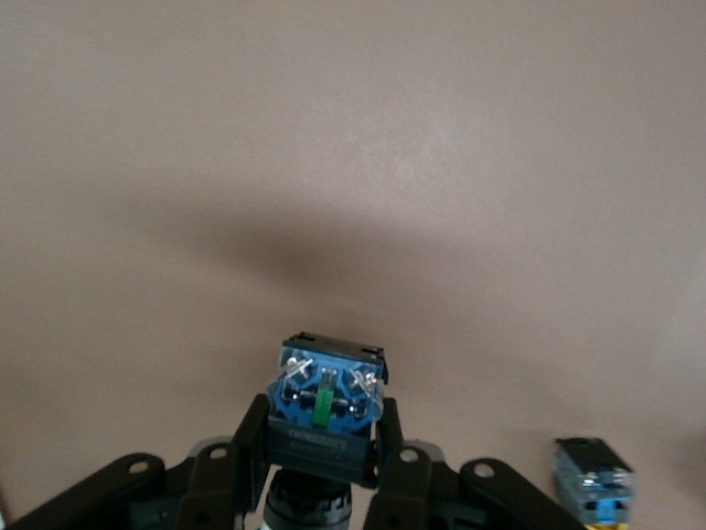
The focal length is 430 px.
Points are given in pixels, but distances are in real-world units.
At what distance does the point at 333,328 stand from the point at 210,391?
88 mm

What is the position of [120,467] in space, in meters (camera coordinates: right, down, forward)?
(-0.060, 0.051, 0.108)

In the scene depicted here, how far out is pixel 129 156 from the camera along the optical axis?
0.240 meters

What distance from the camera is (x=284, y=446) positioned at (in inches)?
5.20

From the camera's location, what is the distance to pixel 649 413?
0.266 m

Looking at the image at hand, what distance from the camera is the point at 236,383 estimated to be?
0.868ft

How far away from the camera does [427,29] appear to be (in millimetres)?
227

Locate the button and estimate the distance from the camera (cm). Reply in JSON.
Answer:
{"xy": [325, 399], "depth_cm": 13.2}

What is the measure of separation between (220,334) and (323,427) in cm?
14.7

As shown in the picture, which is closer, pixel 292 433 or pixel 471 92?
pixel 292 433

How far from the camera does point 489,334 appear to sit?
0.258 meters

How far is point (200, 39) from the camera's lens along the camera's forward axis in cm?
22.9

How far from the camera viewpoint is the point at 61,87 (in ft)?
0.768

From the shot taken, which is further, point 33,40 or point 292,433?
point 33,40

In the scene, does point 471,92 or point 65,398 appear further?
point 65,398

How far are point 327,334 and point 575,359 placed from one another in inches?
6.02

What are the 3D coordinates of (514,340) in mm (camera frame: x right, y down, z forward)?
(96, 45, 258)

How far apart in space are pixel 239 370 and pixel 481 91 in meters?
0.215
